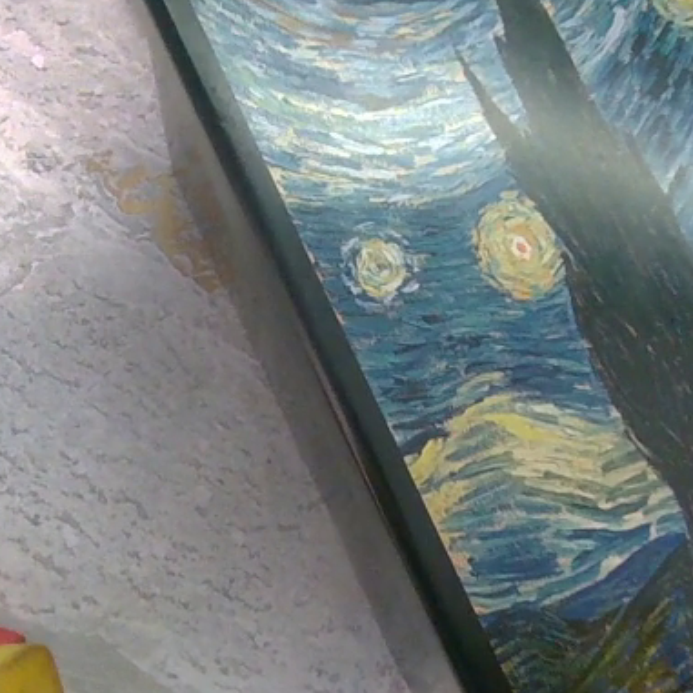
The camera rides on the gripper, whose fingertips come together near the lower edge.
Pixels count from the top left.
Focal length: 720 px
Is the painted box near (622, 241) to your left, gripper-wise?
No.
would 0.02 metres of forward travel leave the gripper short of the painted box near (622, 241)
Yes.
